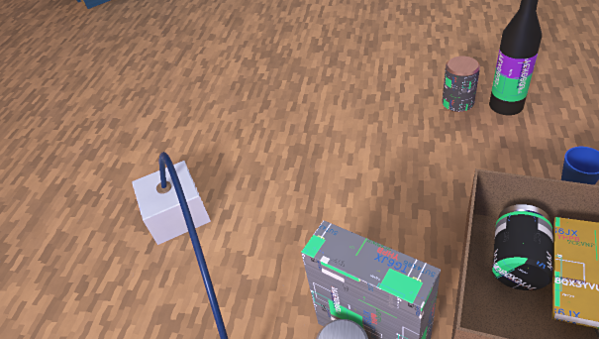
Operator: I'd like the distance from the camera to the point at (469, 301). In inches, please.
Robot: 30.1 in from the camera.
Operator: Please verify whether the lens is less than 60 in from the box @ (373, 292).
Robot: yes
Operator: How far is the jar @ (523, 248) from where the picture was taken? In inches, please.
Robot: 28.3 in or so.
